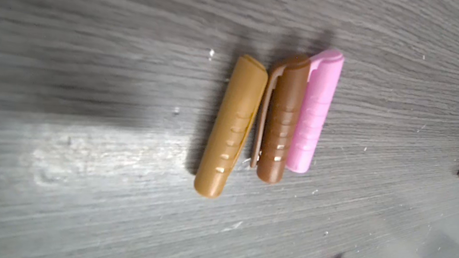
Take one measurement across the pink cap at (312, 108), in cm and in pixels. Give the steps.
True span ≈ 5.8 cm
Edge pixels: (295, 171), (330, 49)
Apparent span = √((330 − 295)² + (171 − 49)²) = 127 px
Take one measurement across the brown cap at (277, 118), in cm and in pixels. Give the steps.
True span ≈ 5.6 cm
Edge pixels: (262, 179), (294, 56)
Apparent span = √((294 − 262)² + (179 − 56)²) = 127 px
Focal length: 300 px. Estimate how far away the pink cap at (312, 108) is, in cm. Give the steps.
Distance = focal length × true span / apparent span = 300 × 5.8 / 127 = 13.7 cm
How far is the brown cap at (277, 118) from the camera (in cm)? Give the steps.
Distance = focal length × true span / apparent span = 300 × 5.6 / 127 = 13.2 cm
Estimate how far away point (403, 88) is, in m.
0.186
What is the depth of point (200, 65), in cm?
11.0
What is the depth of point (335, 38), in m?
0.139
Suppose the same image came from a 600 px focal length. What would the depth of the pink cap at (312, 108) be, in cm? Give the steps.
Distance = focal length × true span / apparent span = 600 × 5.8 / 127 = 27.4 cm
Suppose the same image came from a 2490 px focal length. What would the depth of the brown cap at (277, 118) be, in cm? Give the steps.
Distance = focal length × true span / apparent span = 2490 × 5.6 / 127 = 109.8 cm
